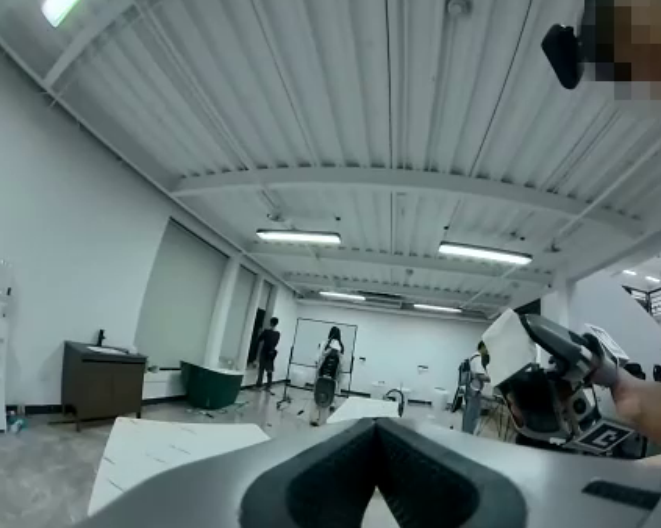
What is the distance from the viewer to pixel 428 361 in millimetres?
4408

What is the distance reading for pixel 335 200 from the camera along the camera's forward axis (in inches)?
115.55

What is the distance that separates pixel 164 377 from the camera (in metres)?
3.020

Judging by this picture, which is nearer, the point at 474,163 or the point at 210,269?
the point at 474,163

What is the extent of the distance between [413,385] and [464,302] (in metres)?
2.115

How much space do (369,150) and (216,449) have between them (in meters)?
2.381

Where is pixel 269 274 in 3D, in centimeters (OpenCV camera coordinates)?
(-142.1, 21.8, 552.5)

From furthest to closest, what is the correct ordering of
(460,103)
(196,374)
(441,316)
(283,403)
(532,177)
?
(441,316), (283,403), (196,374), (532,177), (460,103)

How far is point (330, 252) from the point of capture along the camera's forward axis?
4282mm

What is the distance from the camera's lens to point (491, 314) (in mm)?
4416

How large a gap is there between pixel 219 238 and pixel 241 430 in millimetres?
3850

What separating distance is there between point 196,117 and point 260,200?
4.467 feet

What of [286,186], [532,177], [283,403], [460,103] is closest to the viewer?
[460,103]

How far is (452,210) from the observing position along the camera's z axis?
2.531 m

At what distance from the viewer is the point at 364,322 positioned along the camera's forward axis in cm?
503.4

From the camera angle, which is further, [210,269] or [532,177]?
[210,269]

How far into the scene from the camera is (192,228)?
371.4 centimetres

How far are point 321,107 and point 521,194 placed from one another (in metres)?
1.924

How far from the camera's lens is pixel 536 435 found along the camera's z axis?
162 millimetres

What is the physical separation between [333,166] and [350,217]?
96.1 centimetres

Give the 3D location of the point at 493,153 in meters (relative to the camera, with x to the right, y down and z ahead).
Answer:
(1.326, -1.000, 1.664)

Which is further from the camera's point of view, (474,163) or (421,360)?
(421,360)

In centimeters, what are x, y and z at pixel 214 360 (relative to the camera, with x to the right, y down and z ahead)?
(-223.9, 172.9, 409.7)
